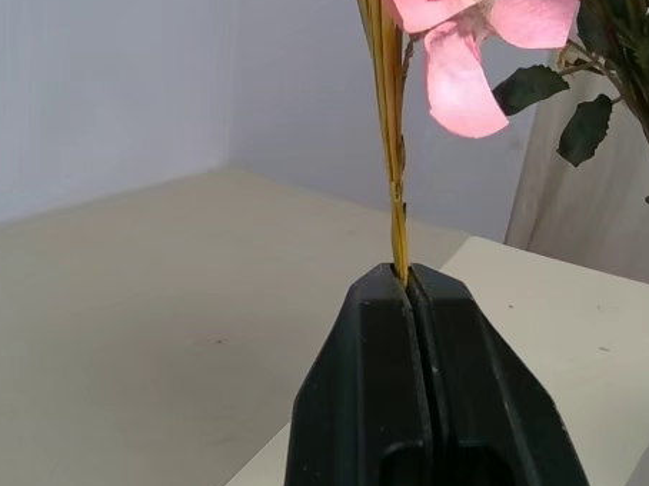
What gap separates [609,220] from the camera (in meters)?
1.035

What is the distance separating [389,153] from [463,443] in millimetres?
49

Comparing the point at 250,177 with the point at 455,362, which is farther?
the point at 250,177

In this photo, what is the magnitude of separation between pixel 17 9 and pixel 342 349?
0.565 m

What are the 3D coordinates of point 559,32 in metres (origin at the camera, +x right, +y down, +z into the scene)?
(0.038, -0.034, 0.088)

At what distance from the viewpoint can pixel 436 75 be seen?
0.298 feet

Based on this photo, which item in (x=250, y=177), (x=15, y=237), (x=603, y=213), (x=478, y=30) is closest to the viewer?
(x=478, y=30)

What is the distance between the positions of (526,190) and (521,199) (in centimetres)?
2.3

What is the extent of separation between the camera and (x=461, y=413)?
63mm

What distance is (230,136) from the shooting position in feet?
2.681

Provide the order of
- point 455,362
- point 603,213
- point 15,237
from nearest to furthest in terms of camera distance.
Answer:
point 455,362 → point 15,237 → point 603,213

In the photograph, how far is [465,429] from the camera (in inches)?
2.41

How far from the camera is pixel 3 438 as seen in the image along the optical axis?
0.288 m

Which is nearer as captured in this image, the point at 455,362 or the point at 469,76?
the point at 455,362

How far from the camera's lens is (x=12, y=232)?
0.534 meters

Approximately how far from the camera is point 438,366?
0.068 m

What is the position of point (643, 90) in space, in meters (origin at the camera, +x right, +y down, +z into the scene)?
(0.076, -0.036, 0.130)

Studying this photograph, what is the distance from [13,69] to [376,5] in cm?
53.5

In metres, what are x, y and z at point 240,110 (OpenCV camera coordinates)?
(-0.121, -0.192, 0.824)

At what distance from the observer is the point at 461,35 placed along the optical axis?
8.8cm

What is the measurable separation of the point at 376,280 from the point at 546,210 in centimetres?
111.9
